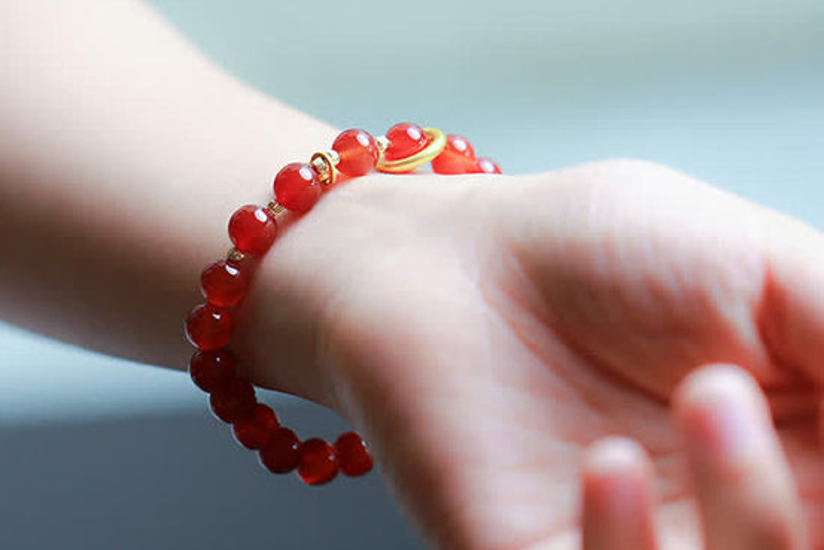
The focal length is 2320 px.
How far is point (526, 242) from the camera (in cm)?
39.7
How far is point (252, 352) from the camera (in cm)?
44.1
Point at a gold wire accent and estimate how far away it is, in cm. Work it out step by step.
Position in the image: (416, 157)
Opposite edges: (377, 169), (446, 139)
Size in pixels = √((446 − 377)² + (169 − 139)²) = 75 px
True size ≈ 1.5 cm
Depth = focal length × true size ÷ size in pixels = 2320 × 1.5 ÷ 75 = 46.4 cm
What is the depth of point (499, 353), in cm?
39.3
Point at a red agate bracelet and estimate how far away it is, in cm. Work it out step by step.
Position in the image: (237, 283)
Opposite edges: (237, 438), (368, 134)
Size in pixels = √((368 − 237)² + (438 − 134)²) = 331 px
True size ≈ 6.3 cm
Depth = focal length × true size ÷ size in pixels = 2320 × 6.3 ÷ 331 = 44.2 cm
